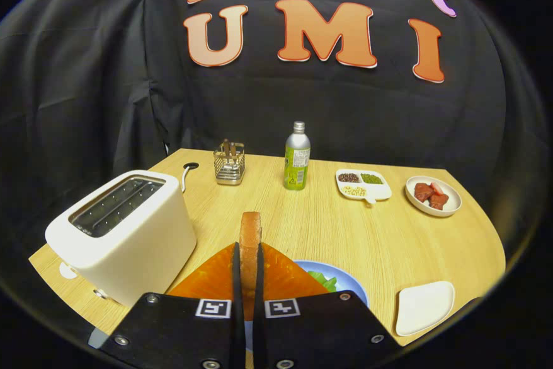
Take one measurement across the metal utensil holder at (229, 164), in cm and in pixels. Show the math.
Actual size ≈ 9.1 cm
Opposite edges: (214, 162), (245, 162)
Apparent size = 245 - 214 = 31 px
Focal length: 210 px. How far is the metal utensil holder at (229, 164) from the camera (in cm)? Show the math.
Distance from the camera = focal length × actual size / apparent size = 210 × 9.1 / 31 = 61.6 cm
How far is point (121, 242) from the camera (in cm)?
16.8
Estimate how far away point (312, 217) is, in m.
0.448
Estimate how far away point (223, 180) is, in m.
0.592
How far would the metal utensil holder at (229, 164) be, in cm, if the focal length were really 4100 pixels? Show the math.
Distance from the camera = focal length × actual size / apparent size = 4100 × 9.1 / 31 = 1203.5 cm
